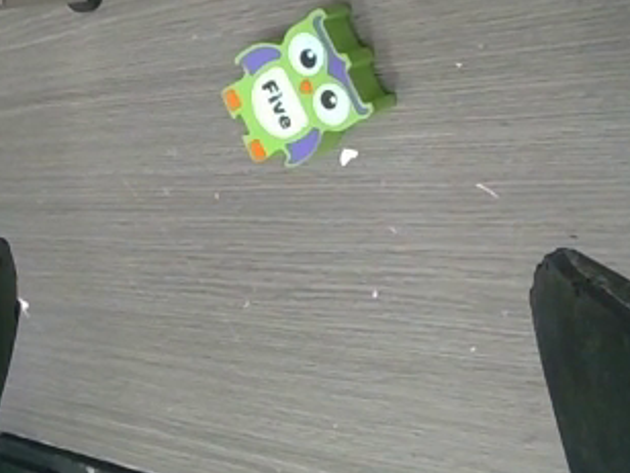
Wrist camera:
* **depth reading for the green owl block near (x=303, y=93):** 37.0 centimeters.
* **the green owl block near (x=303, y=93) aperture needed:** 4.8 centimeters.
